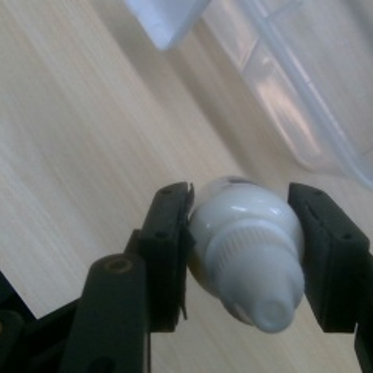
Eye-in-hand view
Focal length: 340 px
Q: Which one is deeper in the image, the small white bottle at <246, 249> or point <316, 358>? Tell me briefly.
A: Point <316, 358>, by depth.
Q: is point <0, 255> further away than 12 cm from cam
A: Yep.
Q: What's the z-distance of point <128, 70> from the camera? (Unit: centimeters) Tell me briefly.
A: Maybe 23 cm.
